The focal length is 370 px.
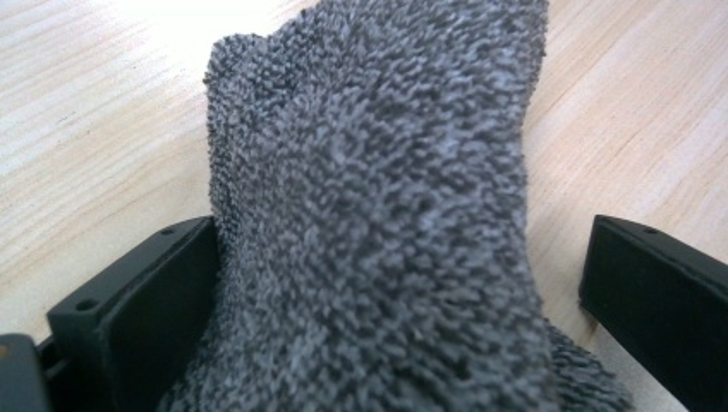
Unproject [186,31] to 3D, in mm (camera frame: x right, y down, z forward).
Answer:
(-70, -68, 144)

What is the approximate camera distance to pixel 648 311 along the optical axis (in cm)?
7.0

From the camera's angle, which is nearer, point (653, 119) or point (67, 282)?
point (67, 282)

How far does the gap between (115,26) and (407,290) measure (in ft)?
0.55

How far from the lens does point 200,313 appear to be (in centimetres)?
7.9

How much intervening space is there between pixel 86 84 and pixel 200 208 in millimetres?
70

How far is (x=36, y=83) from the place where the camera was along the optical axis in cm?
13.3

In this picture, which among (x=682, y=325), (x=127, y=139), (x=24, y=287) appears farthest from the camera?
(x=127, y=139)

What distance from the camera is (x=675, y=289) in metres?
0.07

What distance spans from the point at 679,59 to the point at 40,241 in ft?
0.73

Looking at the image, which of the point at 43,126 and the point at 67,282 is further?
the point at 43,126

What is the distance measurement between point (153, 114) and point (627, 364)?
153 mm

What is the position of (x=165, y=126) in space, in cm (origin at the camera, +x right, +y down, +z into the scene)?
(-6.7, -2.7, 12.5)

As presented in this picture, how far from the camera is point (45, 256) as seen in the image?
0.346ft

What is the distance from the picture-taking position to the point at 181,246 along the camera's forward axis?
7.6 cm

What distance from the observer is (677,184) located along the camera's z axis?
11.4cm

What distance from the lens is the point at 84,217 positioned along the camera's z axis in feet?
0.36
